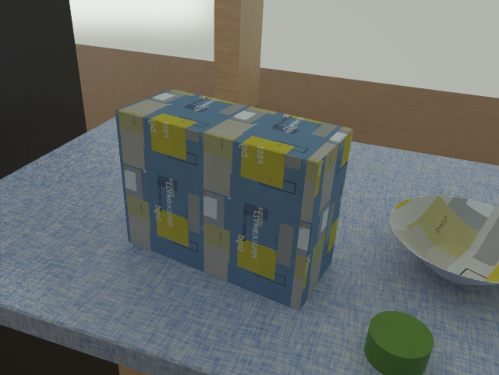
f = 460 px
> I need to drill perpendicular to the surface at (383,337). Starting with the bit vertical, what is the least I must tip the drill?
0°.
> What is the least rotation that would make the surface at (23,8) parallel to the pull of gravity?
0°.
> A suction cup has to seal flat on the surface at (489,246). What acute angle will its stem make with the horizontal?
49°.
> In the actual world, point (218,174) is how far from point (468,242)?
33.1 centimeters.
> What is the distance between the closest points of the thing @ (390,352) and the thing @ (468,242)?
6.3 centimeters.
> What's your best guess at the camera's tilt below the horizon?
29°.
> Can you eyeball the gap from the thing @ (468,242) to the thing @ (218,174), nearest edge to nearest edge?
6.2 centimeters.
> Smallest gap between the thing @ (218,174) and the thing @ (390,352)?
6.8 centimeters.
